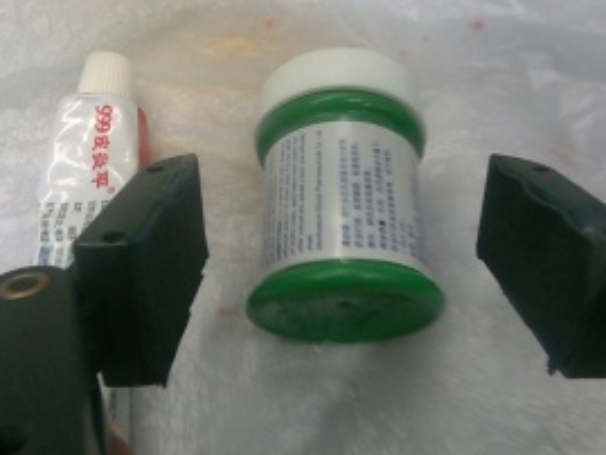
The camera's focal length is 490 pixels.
- the spot at column 242, row 228 or the spot at column 571, row 253 farther away: The spot at column 242, row 228
- camera-to-spot at column 118, row 260 distance: 69 mm
- measured depth of the spot at column 127, row 215: 77 mm
- farther one between the spot at column 57, row 239 and the spot at column 535, row 188: The spot at column 57, row 239
- the spot at column 235, row 431 distance to camera: 103 mm
- dist the spot at column 118, row 260 to the spot at column 127, row 215: 10 mm
- distance from the spot at column 535, row 188 to the spot at column 242, row 228: 70 mm
